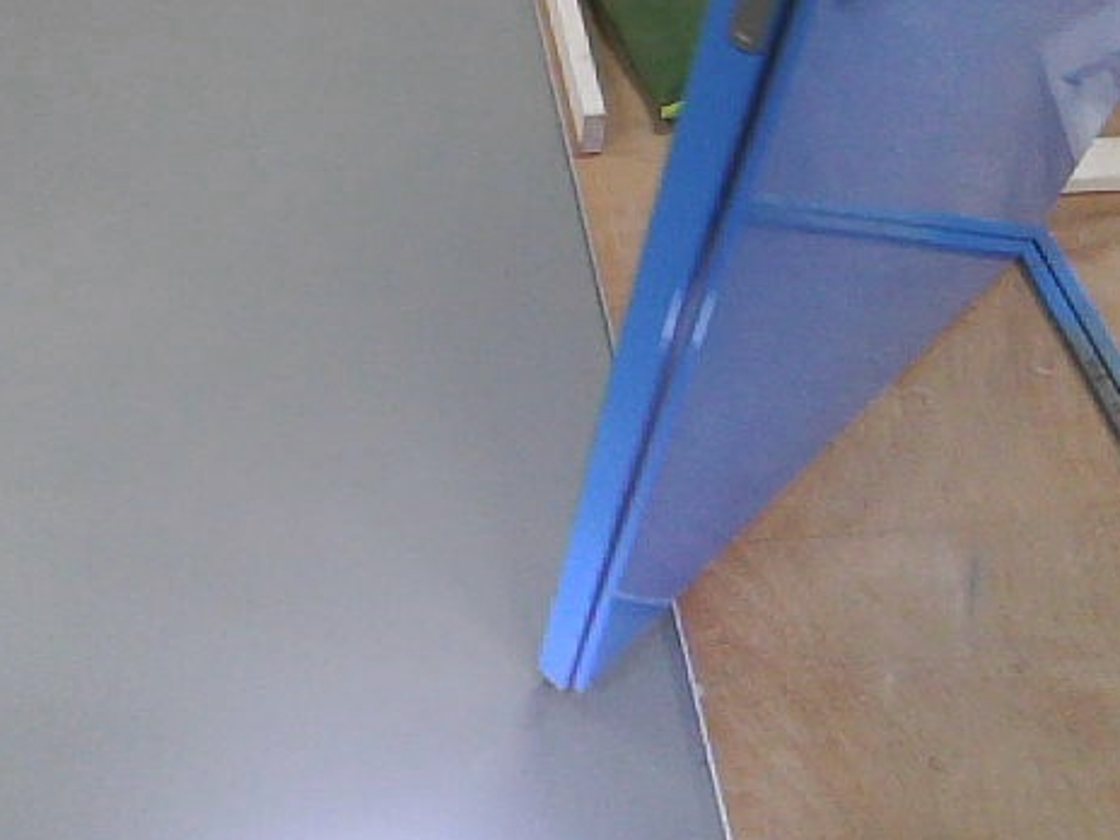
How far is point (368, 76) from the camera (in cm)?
191.2
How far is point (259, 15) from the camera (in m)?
2.013
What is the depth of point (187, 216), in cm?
172.9
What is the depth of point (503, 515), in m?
1.418
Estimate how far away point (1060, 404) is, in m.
1.484
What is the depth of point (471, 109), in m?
1.866
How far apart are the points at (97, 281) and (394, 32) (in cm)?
66.9
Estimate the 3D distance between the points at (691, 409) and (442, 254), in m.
0.773
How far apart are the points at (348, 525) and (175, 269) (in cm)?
47.4
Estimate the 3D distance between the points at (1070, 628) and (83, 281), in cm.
127.9
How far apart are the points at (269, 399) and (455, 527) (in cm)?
29.9
